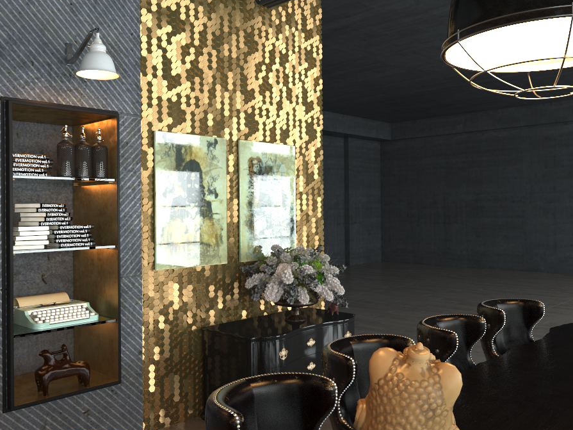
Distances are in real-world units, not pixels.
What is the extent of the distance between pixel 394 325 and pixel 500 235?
8.37 metres

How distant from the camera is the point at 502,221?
15343mm

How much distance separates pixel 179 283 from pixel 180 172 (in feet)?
2.92

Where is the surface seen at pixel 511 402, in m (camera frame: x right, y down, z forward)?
(0.89, 0.74, 2.25)

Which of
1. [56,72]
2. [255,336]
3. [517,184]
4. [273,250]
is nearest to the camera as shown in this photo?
[56,72]

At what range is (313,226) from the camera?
18.8ft

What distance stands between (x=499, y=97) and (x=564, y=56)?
13105 millimetres

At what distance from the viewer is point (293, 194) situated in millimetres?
5473

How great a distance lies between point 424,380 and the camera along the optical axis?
1012 mm

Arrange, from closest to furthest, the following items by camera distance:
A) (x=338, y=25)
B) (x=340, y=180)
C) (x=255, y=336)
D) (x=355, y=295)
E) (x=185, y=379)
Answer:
(x=255, y=336) < (x=185, y=379) < (x=338, y=25) < (x=355, y=295) < (x=340, y=180)

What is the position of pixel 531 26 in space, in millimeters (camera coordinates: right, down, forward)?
(855, -658, 1965)

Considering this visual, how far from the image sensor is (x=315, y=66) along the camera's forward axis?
5740mm

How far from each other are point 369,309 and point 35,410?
266 inches

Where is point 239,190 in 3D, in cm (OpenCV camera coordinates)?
(-42, -22, 499)

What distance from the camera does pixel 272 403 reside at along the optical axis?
2001 millimetres

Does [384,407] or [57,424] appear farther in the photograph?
[57,424]

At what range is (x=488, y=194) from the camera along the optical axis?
15584 mm

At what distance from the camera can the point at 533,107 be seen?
14.5 meters

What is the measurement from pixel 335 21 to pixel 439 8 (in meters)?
1.43

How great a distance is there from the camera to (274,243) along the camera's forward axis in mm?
5289

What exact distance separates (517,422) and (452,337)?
0.73 meters

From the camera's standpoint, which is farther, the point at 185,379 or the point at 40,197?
the point at 185,379

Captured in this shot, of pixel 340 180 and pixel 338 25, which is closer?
pixel 338 25
